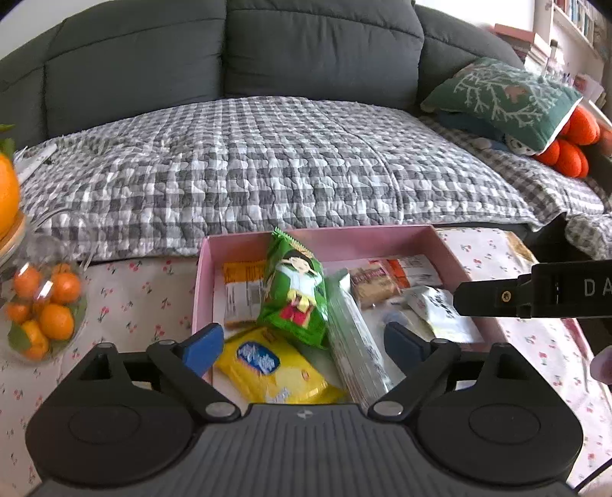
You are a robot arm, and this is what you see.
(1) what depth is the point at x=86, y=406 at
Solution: About 49 mm.
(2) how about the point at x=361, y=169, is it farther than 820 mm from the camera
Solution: nope
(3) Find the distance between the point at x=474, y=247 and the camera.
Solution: Its depth is about 348 mm.
